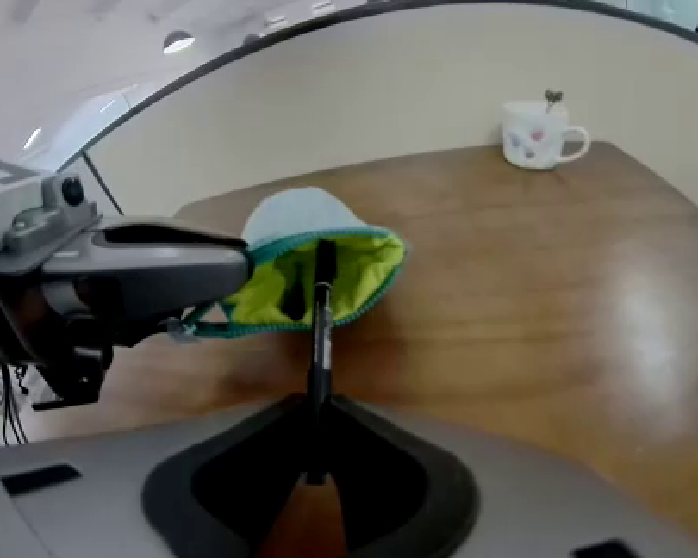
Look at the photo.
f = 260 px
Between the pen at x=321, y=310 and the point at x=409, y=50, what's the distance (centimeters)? 45.5
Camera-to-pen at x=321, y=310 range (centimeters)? 13.2
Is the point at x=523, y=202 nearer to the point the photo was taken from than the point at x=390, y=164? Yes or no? yes
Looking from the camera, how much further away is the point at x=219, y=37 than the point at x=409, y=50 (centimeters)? 246.9
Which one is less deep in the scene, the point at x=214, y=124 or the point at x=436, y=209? point at x=436, y=209
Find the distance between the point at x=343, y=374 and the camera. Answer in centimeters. 18.5
